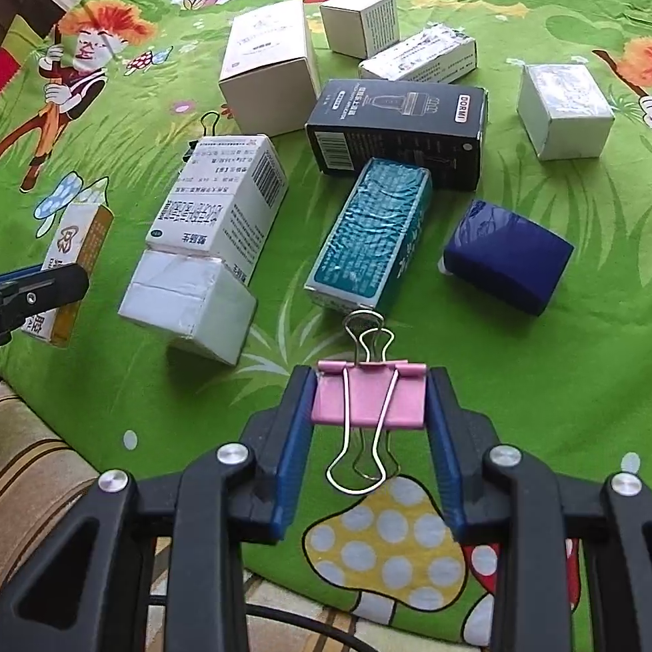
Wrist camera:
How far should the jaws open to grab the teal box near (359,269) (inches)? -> approximately 1.4 in
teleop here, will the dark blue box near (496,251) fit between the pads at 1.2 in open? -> no
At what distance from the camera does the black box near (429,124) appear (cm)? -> approximately 17.3 cm
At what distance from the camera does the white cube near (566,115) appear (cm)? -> approximately 17.7 cm
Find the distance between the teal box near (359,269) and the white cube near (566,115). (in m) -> approximately 0.128 m
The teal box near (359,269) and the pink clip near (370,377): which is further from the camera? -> the teal box
